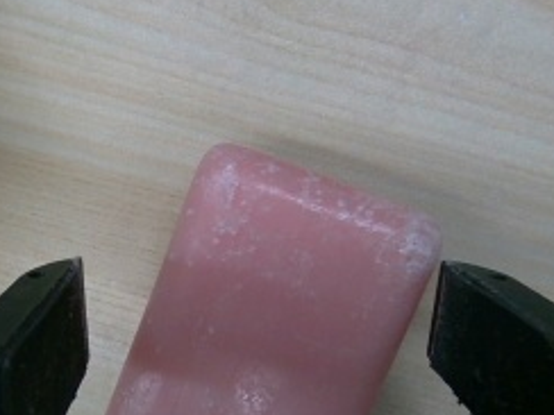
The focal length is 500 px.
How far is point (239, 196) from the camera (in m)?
0.098
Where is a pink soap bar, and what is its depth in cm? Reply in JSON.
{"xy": [300, 259], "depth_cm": 9.7}
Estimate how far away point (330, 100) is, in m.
0.123
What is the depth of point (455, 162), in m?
0.119
